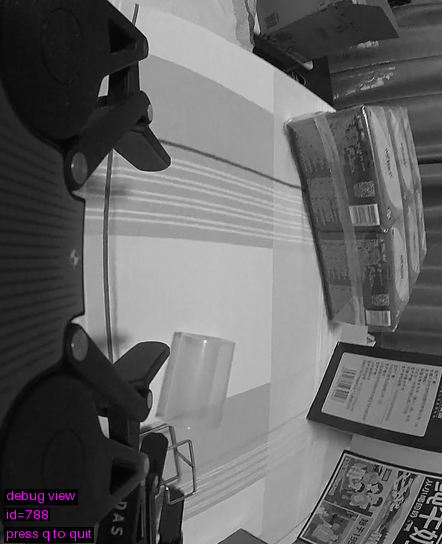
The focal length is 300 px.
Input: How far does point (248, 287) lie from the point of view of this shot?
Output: 0.283 m.
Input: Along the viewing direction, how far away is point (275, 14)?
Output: 0.668 m.
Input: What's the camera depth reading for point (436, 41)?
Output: 0.797 m.
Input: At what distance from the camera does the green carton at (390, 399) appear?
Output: 0.317 m.
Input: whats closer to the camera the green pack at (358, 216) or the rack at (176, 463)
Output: The rack.
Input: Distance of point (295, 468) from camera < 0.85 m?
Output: Yep.
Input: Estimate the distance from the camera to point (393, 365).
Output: 0.340 m.
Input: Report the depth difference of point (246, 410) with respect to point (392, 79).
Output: -0.734 m.
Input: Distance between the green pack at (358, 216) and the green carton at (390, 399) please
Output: 0.234 m.
